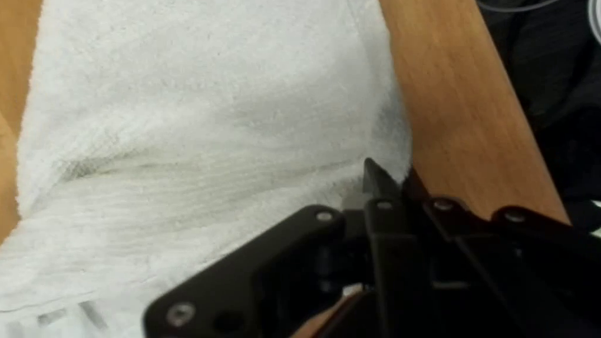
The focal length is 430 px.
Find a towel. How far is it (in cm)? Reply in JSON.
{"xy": [213, 101], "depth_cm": 24.8}
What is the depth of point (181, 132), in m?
0.246
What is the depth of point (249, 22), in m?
0.249
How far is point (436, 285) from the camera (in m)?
0.099
